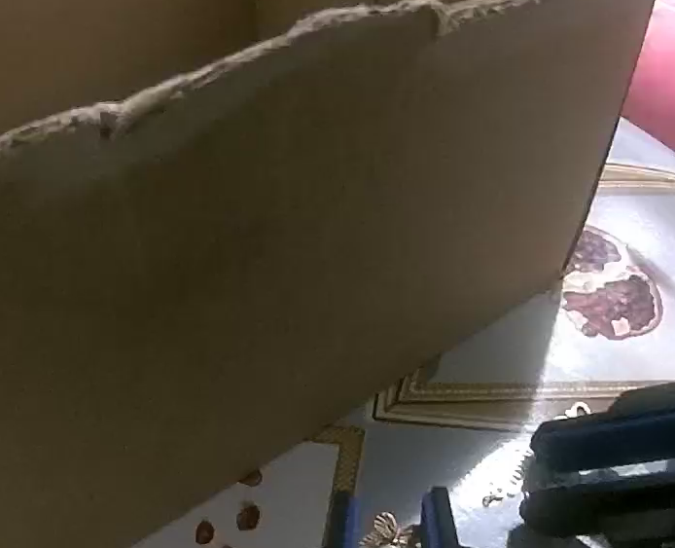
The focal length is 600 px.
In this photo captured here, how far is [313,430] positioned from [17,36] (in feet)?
0.734

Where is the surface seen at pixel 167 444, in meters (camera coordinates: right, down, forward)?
(-0.036, 0.035, 0.119)

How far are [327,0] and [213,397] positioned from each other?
0.633 feet

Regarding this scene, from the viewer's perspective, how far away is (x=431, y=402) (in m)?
0.165

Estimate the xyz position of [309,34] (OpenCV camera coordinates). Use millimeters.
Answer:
(-4, -34, 81)

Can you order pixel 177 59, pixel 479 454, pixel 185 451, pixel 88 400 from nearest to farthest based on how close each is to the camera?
pixel 88 400 → pixel 185 451 → pixel 479 454 → pixel 177 59

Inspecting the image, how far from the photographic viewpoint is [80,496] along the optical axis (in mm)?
110

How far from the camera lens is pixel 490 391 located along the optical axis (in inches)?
6.58

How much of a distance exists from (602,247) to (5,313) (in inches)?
7.96

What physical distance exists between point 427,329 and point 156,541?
0.299 feet

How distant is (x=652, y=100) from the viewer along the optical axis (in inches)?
11.42

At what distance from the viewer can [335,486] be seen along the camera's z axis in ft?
0.482

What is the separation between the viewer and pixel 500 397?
16.6 cm

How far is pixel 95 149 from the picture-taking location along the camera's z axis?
7.1 centimetres

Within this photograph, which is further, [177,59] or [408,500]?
[177,59]

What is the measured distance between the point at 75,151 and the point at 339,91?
1.63 inches

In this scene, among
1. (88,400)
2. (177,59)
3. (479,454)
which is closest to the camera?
(88,400)

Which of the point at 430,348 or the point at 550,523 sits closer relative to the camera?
the point at 550,523

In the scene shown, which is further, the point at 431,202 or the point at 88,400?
the point at 431,202

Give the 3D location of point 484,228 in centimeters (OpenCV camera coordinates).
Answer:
(3.6, -1.2, 14.5)

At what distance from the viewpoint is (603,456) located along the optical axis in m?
0.131

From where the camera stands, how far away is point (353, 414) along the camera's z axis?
163 mm

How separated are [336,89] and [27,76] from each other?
225mm
